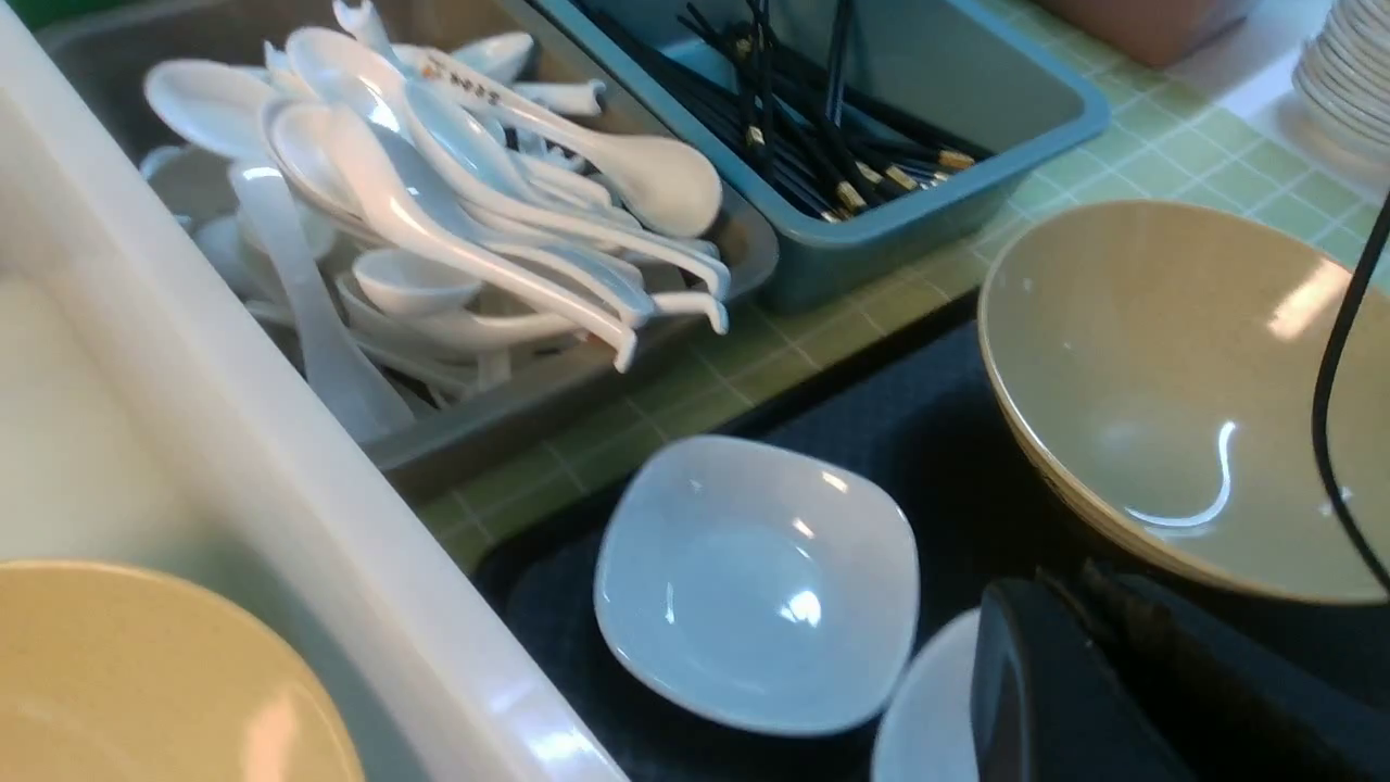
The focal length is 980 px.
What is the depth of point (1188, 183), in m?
0.662
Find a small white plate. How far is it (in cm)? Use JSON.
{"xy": [755, 582], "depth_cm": 41.6}
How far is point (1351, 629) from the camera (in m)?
0.443
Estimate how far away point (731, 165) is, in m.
0.472
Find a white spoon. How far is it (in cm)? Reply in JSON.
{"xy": [204, 96], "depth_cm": 43.7}
